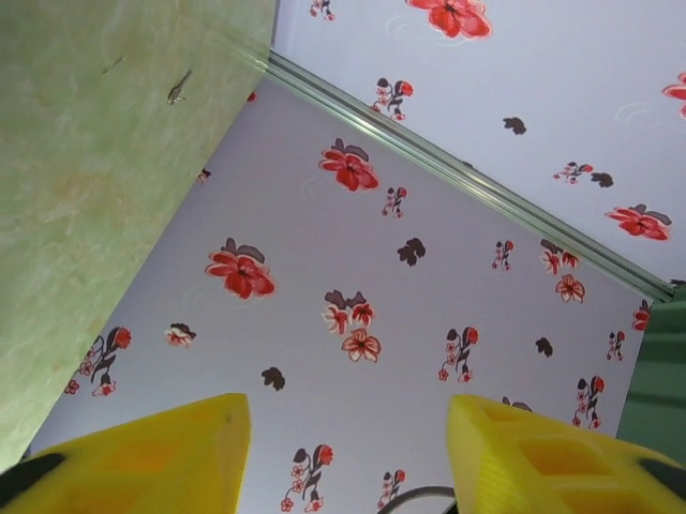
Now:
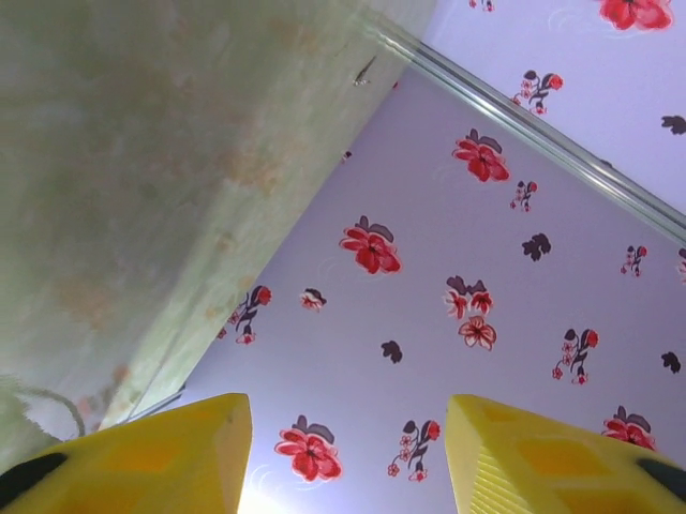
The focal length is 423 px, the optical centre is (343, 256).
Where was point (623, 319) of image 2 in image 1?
[499, 313]
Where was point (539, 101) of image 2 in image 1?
[396, 107]
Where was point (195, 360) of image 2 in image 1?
[32, 428]
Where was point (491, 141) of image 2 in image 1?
[357, 150]
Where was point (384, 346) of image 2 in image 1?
[264, 374]
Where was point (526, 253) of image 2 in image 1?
[402, 259]
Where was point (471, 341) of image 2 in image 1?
[355, 355]
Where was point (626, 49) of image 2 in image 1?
[459, 56]
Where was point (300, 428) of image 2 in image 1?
hidden
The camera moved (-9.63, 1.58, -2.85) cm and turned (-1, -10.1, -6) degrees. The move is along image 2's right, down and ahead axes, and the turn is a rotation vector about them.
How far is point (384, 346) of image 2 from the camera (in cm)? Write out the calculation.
Match in image 1: (264, 374)
Lens distortion: small
With the camera's turn undone = (264, 374) rotated by (1, 10.1, 6) degrees = (328, 359)
Disparity in x = 328 - 384 = -56 px
Pixels from centre = 328 - 343 = -15 px
Depth = (focal length · move right - pixels from centre · move ahead) / disparity = (423 · (-9.63) - (-15) · (-2.85)) / (-56) = (-4073.49 - 42.75) / (-56) = -4116.24 / (-56) = 73.5 cm
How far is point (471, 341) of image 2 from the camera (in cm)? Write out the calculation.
Match in image 1: (355, 355)
Lens distortion: small
With the camera's turn undone = (355, 355) rotated by (1, 10.1, 6) degrees = (420, 354)
Disparity in x = 420 - 471 = -51 px
Pixels from centre = 420 - 343 = 77 px
Depth = (focal length · move right - pixels from centre · move ahead) / disparity = (423 · (-9.63) - 77 · (-2.85)) / (-51) = (-4073.49 - (-219.45)) / (-51) = -3854.04 / (-51) = 75.6 cm
